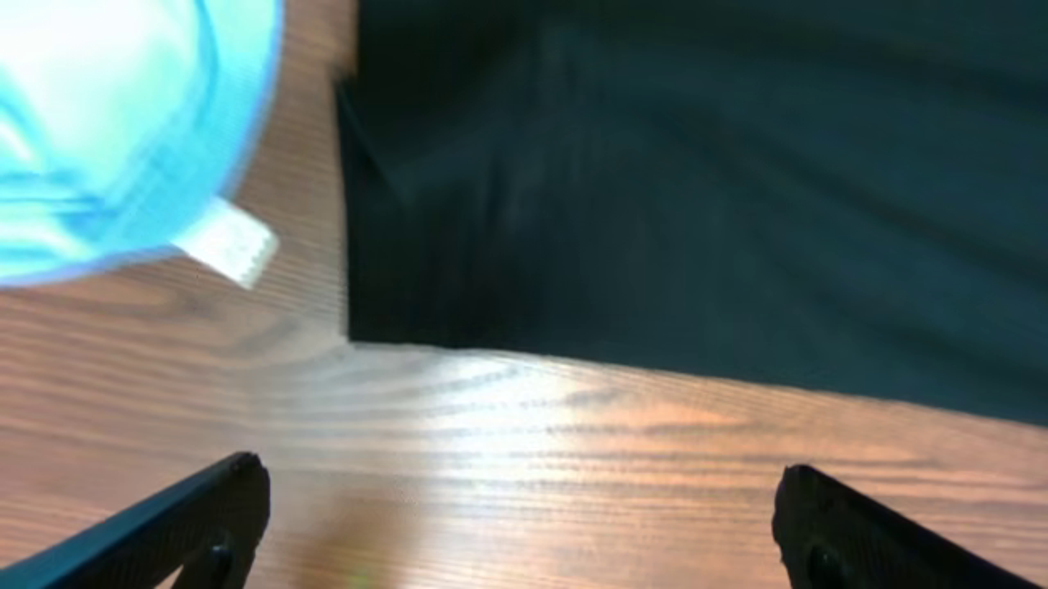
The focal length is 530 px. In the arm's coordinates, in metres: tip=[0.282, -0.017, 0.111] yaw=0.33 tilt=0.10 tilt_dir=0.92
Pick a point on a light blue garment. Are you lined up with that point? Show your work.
Light blue garment: at (136, 76)
Going straight down, the gripper lands at: (496, 258)
Gap right in the picture ≈ -0.115 m
Gap up in the picture ≈ 0.067 m
Picture right, in the arm's axes = (cos(yaw), sin(yaw)) = (cos(0.33), sin(0.33)) = (0.946, 0.324)
Picture up, in the arm's axes = (-sin(yaw), cos(yaw)) = (-0.324, 0.946)
Move = gap right * picture right + gap up * picture up = -0.115 * (0.946, 0.324) + 0.067 * (-0.324, 0.946) = (-0.130, 0.026) m
Goal = tip + move = (0.282, -0.017) + (-0.130, 0.026) = (0.152, 0.009) m
Distance to move = sqrt((-0.130)^2 + 0.026^2) = 0.133 m
Lined up (within 0.02 m)? 0.133 >= 0.02, so no
